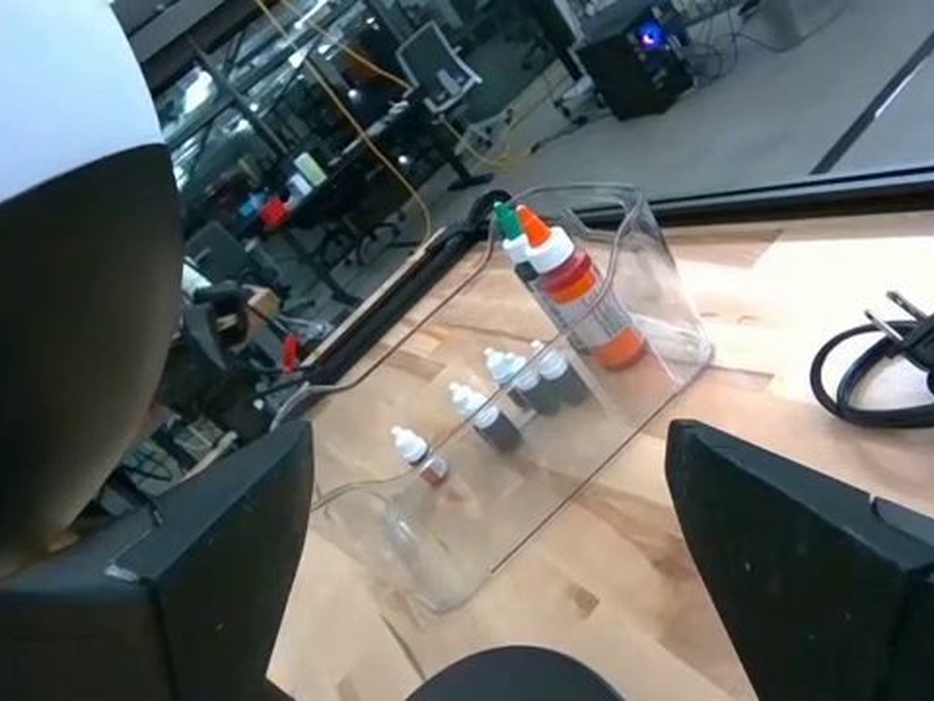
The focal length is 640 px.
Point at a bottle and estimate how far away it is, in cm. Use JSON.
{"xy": [571, 281], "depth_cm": 38.0}
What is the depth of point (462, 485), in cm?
34.6
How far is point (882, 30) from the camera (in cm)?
247.5
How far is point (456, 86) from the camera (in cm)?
490.0
